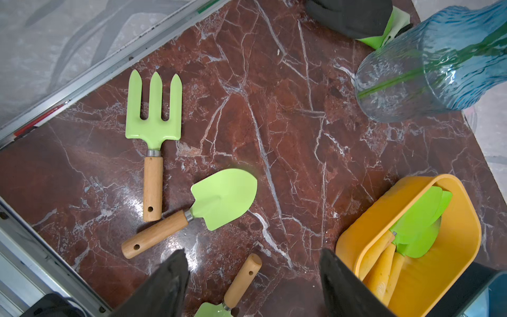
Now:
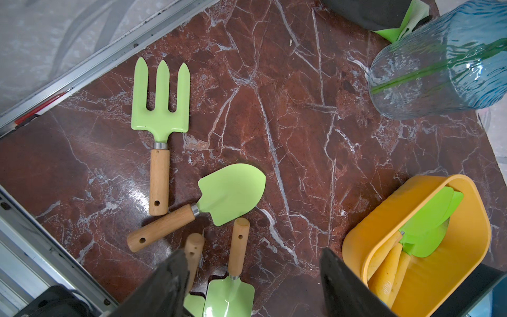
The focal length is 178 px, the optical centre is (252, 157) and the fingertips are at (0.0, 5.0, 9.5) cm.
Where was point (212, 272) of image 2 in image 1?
[206, 276]
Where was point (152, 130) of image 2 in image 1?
[146, 139]
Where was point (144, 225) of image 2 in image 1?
[139, 231]
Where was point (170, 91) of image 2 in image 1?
[163, 101]
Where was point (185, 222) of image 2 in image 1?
[179, 228]
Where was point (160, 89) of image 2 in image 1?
[153, 99]
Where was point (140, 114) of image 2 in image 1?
[134, 124]
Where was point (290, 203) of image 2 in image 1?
[282, 206]
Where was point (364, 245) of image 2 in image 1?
[356, 246]
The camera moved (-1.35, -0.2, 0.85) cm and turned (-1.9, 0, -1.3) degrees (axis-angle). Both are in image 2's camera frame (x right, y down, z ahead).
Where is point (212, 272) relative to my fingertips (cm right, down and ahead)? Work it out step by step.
In image 1: (206, 276)
Lens distortion: small
Corrected for the turn = (206, 276) rotated by (1.9, 0, 1.3) degrees = (204, 267)
Shift in x = 204 - 212 = -8 px, too small to triangulate
Depth ≈ 27.4 cm
Right of the camera ≈ -6.2 cm
Down from the camera ≈ 16.5 cm
From the fingertips = (right, down, depth) - fingertips = (-6.2, 16.5, 27.4) - (0.0, 5.0, 9.5) = (-6.2, 11.5, 17.9) cm
Would closing now pinch that exact spot? no
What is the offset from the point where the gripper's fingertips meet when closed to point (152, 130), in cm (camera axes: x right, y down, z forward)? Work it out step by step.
In image 1: (146, 139)
Lens distortion: small
Corrected for the turn = (146, 139) rotated by (1.9, 0, 1.3) degrees = (146, 131)
Shift in x = 146 - 152 = -6 px, too small to triangulate
Depth ≈ 23.1 cm
Right of the camera ≈ -13.0 cm
Down from the camera ≈ -3.3 cm
From the fingertips = (right, down, depth) - fingertips = (-13.0, -3.3, 23.1) - (0.0, 5.0, 9.5) = (-13.0, -8.3, 13.6) cm
Would closing now pinch that exact spot? no
